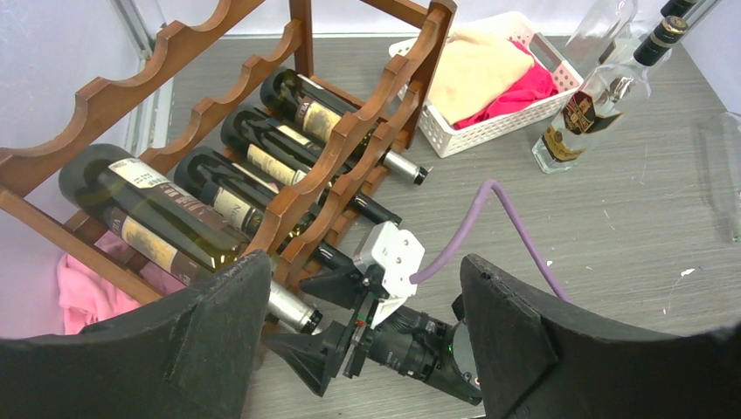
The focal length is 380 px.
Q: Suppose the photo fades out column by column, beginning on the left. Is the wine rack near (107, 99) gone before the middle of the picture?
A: Yes.
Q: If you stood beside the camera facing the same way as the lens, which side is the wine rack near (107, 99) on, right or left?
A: Left.
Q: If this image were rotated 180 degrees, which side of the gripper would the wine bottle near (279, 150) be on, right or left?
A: Right.
